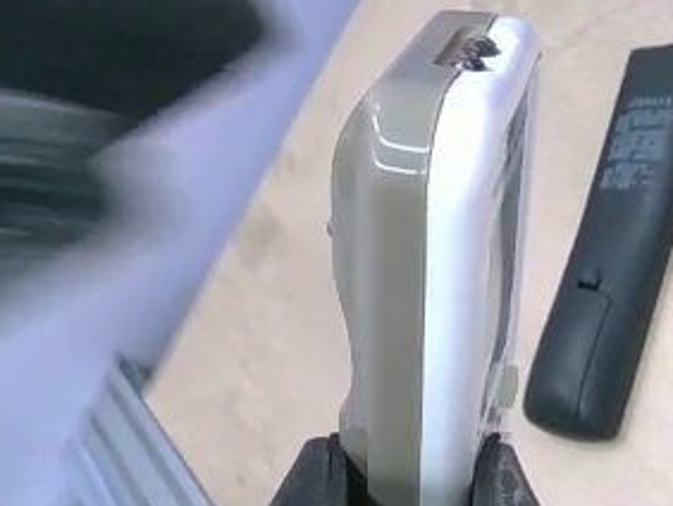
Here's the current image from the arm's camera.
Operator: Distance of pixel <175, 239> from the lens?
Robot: 0.698 m
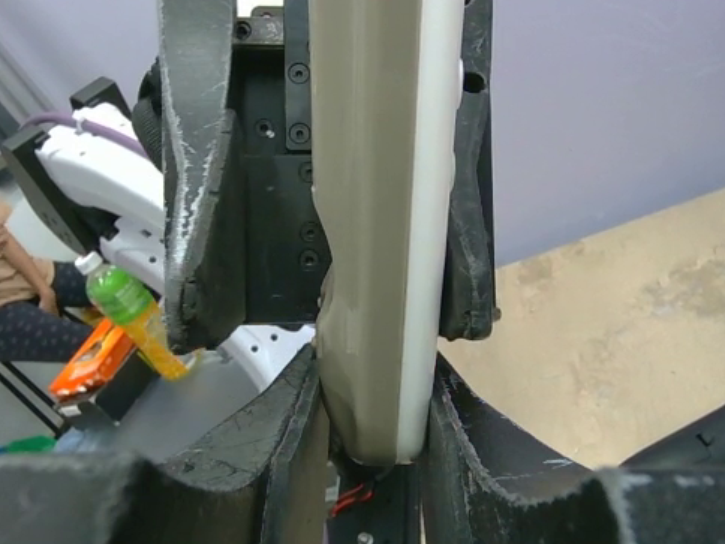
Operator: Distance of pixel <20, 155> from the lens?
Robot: 0.413 m
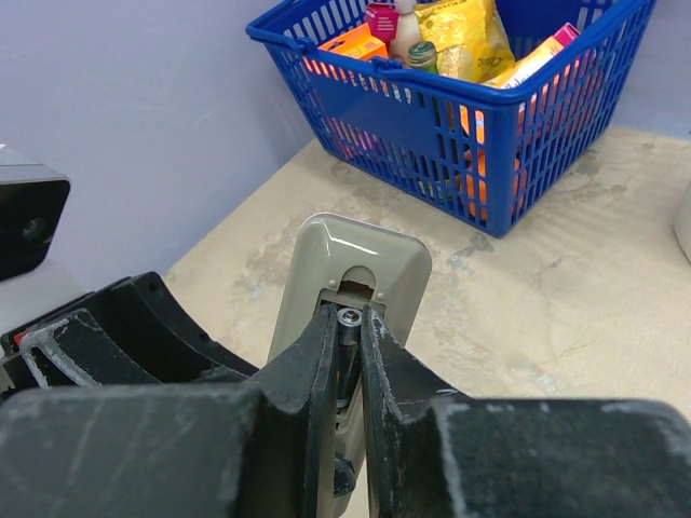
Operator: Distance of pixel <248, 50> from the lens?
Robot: 0.609 m
